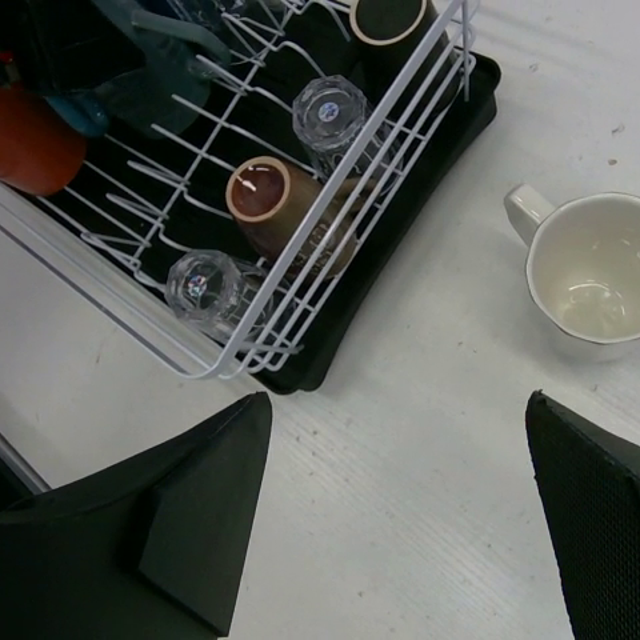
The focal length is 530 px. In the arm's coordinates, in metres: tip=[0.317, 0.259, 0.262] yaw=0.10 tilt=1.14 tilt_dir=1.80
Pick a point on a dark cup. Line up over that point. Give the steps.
Dark cup: at (391, 27)
Where the gripper would land: (485, 432)
Gap right in the picture ≈ -0.031 m
Gap up in the picture ≈ 0.228 m
Picture right, in the arm's axes = (cos(yaw), sin(yaw)) = (cos(0.10), sin(0.10)) = (0.995, 0.100)
Picture up, in the arm's axes = (-sin(yaw), cos(yaw)) = (-0.100, 0.995)
Move = gap right × picture right + gap up × picture up = -0.031 × (0.995, 0.100) + 0.228 × (-0.100, 0.995) = (-0.054, 0.224) m
New position = tip + move = (0.317, 0.259) + (-0.054, 0.224) = (0.263, 0.483) m
Distance to move = √((-0.054)² + 0.224²) = 0.230 m
Lined up before the move (within 0.02 m)? 0.230 ≥ 0.02, so no
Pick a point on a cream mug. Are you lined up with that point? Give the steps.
Cream mug: at (610, 266)
Where the gripper would land: (485, 432)
Gap right in the picture ≈ 0.087 m
Gap up in the picture ≈ 0.100 m
Picture right, in the arm's axes = (cos(yaw), sin(yaw)) = (cos(0.10), sin(0.10)) = (0.995, 0.100)
Picture up, in the arm's axes = (-sin(yaw), cos(yaw)) = (-0.100, 0.995)
Move = gap right × picture right + gap up × picture up = 0.087 × (0.995, 0.100) + 0.100 × (-0.100, 0.995) = (0.077, 0.108) m
New position = tip + move = (0.317, 0.259) + (0.077, 0.108) = (0.394, 0.367) m
Distance to move = √(0.077² + 0.108²) = 0.133 m
Lined up (within 0.02 m)? 0.133 ≥ 0.02, so no
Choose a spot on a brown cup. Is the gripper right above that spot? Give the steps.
Brown cup: at (272, 194)
Where the gripper would land: (485, 432)
Gap right in the picture ≈ -0.100 m
Gap up in the picture ≈ 0.127 m
Picture right, in the arm's axes = (cos(yaw), sin(yaw)) = (cos(0.10), sin(0.10)) = (0.995, 0.100)
Picture up, in the arm's axes = (-sin(yaw), cos(yaw)) = (-0.100, 0.995)
Move = gap right × picture right + gap up × picture up = -0.100 × (0.995, 0.100) + 0.127 × (-0.100, 0.995) = (-0.112, 0.116) m
New position = tip + move = (0.317, 0.259) + (-0.112, 0.116) = (0.205, 0.375) m
Distance to move = √((-0.112)² + 0.116²) = 0.161 m
Lined up (within 0.02 m)? 0.161 ≥ 0.02, so no
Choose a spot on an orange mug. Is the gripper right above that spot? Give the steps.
Orange mug: at (18, 139)
Where the gripper would land: (485, 432)
Gap right in the picture ≈ -0.356 m
Gap up in the picture ≈ 0.230 m
Picture right, in the arm's axes = (cos(yaw), sin(yaw)) = (cos(0.10), sin(0.10)) = (0.995, 0.100)
Picture up, in the arm's axes = (-sin(yaw), cos(yaw)) = (-0.100, 0.995)
Move = gap right × picture right + gap up × picture up = -0.356 × (0.995, 0.100) + 0.230 × (-0.100, 0.995) = (-0.377, 0.193) m
New position = tip + move = (0.317, 0.259) + (-0.377, 0.193) = (-0.060, 0.452) m
Distance to move = √((-0.377)² + 0.193²) = 0.424 m
Lined up (within 0.02 m)? 0.424 ≥ 0.02, so no
